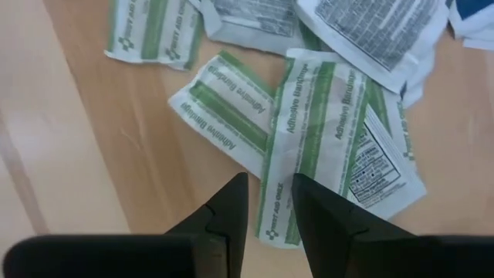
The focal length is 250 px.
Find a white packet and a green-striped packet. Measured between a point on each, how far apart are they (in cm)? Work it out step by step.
White packet: at (155, 35), depth ≈ 10.4 cm
Green-striped packet: at (221, 104), depth ≈ 10.3 cm
Offset across the image ≈ 4.0 cm
Depth offset = 10.4 - 10.3 = 0.1 cm
Distance = √(offset across the image² + depth offset²) = √(4.0² + 0.1²) = 4.0 cm
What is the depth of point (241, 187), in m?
0.089
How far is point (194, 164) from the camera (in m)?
0.114
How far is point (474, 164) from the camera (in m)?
0.113
